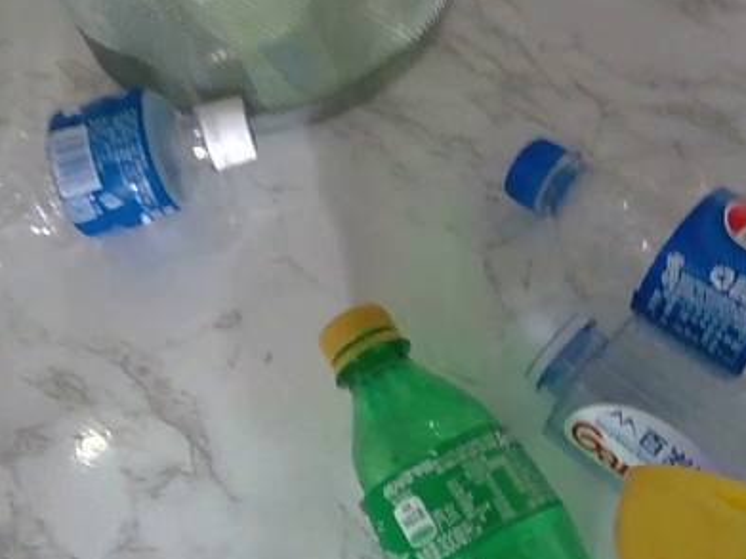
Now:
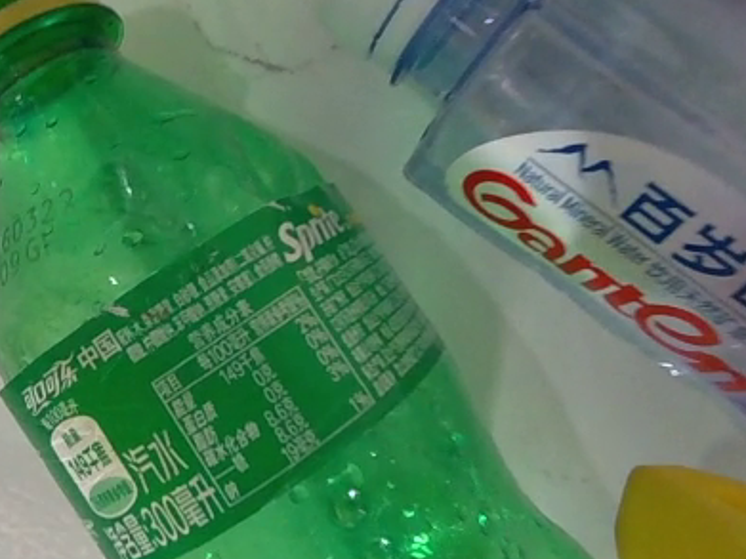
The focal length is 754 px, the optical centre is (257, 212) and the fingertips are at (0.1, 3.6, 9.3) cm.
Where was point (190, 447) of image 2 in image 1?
[462, 510]
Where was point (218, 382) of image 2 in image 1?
[473, 485]
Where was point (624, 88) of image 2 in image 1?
[636, 391]
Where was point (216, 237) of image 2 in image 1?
[472, 429]
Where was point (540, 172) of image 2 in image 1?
[604, 423]
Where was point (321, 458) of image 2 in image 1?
[515, 521]
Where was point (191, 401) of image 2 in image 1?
[463, 491]
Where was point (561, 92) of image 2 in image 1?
[611, 390]
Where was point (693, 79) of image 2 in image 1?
[667, 391]
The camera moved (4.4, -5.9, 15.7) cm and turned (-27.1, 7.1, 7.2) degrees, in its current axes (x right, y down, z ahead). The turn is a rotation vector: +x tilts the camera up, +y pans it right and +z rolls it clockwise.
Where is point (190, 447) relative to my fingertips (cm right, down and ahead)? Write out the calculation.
In image 1: (462, 510)
Lens distortion: small
With the camera's turn undone = (462, 510) rotated by (27.1, -7.1, -7.2) degrees = (365, 117)
Disparity in y = 117 - 447 = -330 px
Pixels from centre = 117 - 212 = -95 px
Depth = (focal length * move down - pixels from centre * move ahead) / disparity = (754 * (-5.9) - (-95) * 15.7) / (-330) = (-4448.6 - (-1491.5)) / (-330) = -2957.1 / (-330) = 9.0 cm
Right of the camera = (x - centre x) * depth / focal length = (190 - 257) * 9.0 / 754 = -0.8 cm
Down from the camera = (y - centre y) * depth / focal length = (447 - 212) * 9.0 / 754 = 2.8 cm
Offset = (right, down, depth) - fingertips = (-0.8, 2.8, 9.0) - (0.1, 3.6, 9.3) = (-0.9, -0.8, -0.3) cm
Is that point where the fingertips would close? yes
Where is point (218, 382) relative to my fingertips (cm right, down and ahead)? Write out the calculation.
In image 1: (473, 485)
Lens distortion: small
With the camera's turn undone = (473, 485) rotated by (27.1, -7.1, -7.2) degrees = (374, 94)
Disparity in y = 94 - 382 = -288 px
Pixels from centre = 94 - 212 = -118 px
Depth = (focal length * move down - pixels from centre * move ahead) / disparity = (754 * (-5.9) - (-118) * 15.7) / (-288) = (-4448.6 - (-1852.6)) / (-288) = -2596 / (-288) = 9.0 cm
Right of the camera = (x - centre x) * depth / focal length = (218 - 257) * 9.0 / 754 = -0.5 cm
Down from the camera = (y - centre y) * depth / focal length = (382 - 212) * 9.0 / 754 = 2.0 cm
Offset = (right, down, depth) - fingertips = (-0.5, 2.0, 9.0) - (0.1, 3.6, 9.3) = (-0.6, -1.6, -0.3) cm
Is that point where the fingertips would close? maybe
